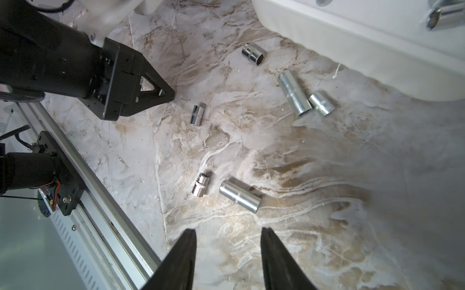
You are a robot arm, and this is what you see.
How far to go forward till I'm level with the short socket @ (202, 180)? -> 0.101m
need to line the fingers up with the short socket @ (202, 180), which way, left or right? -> left
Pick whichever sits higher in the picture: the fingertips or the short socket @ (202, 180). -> the short socket @ (202, 180)
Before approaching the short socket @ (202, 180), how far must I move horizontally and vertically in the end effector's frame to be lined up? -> left by 0.035m; down by 0.042m
